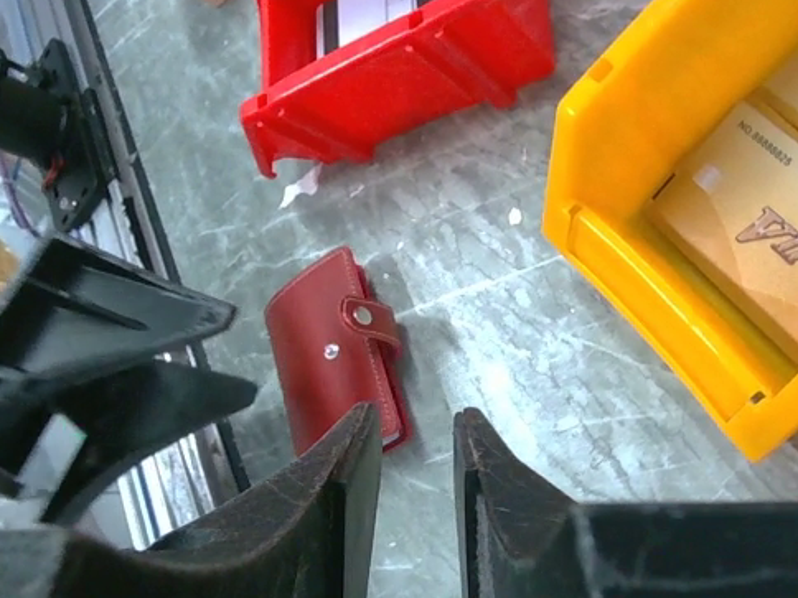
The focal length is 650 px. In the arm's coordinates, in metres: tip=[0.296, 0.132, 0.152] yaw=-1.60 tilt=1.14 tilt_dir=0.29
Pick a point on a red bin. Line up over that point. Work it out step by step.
Red bin: pixel (467, 46)
Going straight down, the gripper lands at: (627, 427)
Gap right in the picture ≈ -0.042 m
Gap up in the picture ≈ 0.156 m
Picture right, in the arm's axes = (cos(yaw), sin(yaw)) = (cos(-1.60), sin(-1.60)) = (-0.029, -1.000)
Picture up, in the arm's axes = (-sin(yaw), cos(yaw)) = (1.000, -0.029)
Move = gap right × picture right + gap up × picture up = -0.042 × (-0.029, -1.000) + 0.156 × (1.000, -0.029) = (0.157, 0.037) m
Target = tip + move = (0.296, 0.132) + (0.157, 0.037) = (0.453, 0.169) m
Length of the move = √(0.157² + 0.037²) = 0.161 m
Already lined up (within 0.02 m)? 0.161 ≥ 0.02, so no
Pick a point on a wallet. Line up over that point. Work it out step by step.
Wallet: pixel (335, 336)
Going straight down, the gripper lands at: (627, 427)
Gap right in the picture ≈ -0.139 m
Gap up in the picture ≈ 0.047 m
Picture right, in the arm's axes = (cos(yaw), sin(yaw)) = (cos(-1.60), sin(-1.60)) = (-0.029, -1.000)
Picture up, in the arm's axes = (-sin(yaw), cos(yaw)) = (1.000, -0.029)
Move = gap right × picture right + gap up × picture up = -0.139 × (-0.029, -1.000) + 0.047 × (1.000, -0.029) = (0.051, 0.138) m
Target = tip + move = (0.296, 0.132) + (0.051, 0.138) = (0.347, 0.270) m
Length of the move = √(0.051² + 0.138²) = 0.147 m
Already lined up (within 0.02 m)? 0.147 ≥ 0.02, so no
